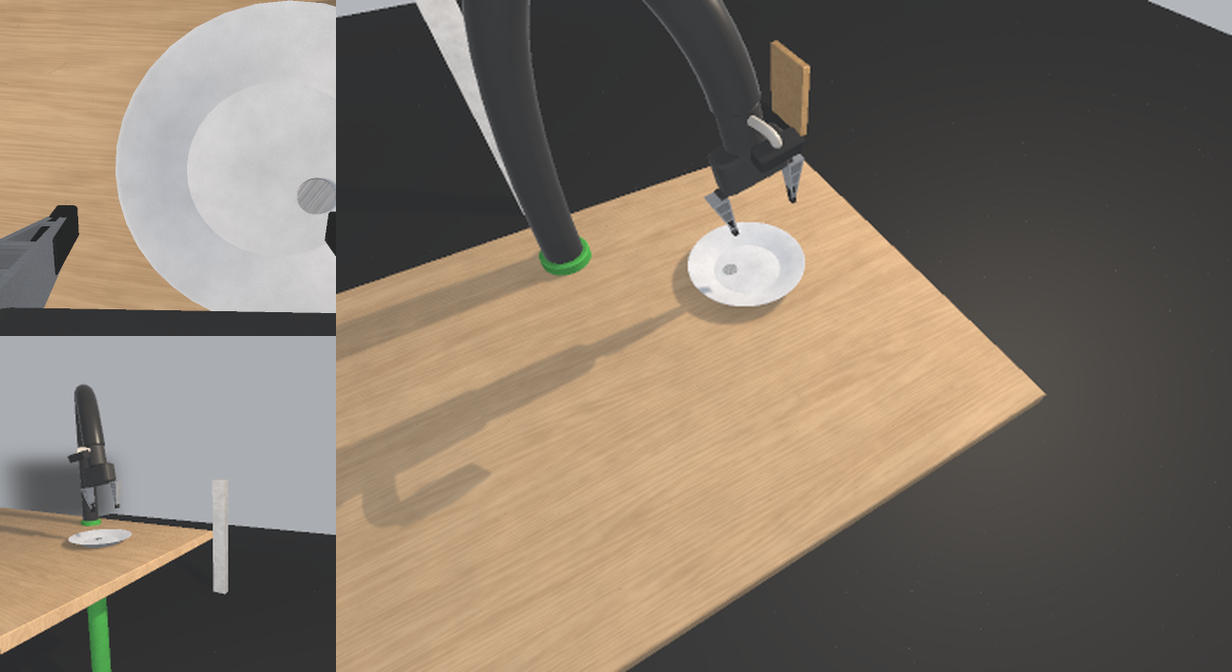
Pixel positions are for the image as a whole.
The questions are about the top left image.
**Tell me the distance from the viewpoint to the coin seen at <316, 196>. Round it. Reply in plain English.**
The camera's distance to the coin seen at <316, 196> comes out to 27 cm.

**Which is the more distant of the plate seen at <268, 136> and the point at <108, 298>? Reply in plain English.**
Of the plate seen at <268, 136> and the point at <108, 298>, the more remote from the camera is the point at <108, 298>.

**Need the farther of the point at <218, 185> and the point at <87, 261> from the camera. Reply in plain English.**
Checking the point at <218, 185> against the point at <87, 261>, the farther from the camera turns out to be the point at <87, 261>.

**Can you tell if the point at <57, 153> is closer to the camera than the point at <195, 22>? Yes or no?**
no

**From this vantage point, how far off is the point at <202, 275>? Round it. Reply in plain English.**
The camera's distance to the point at <202, 275> comes out to 30 cm.

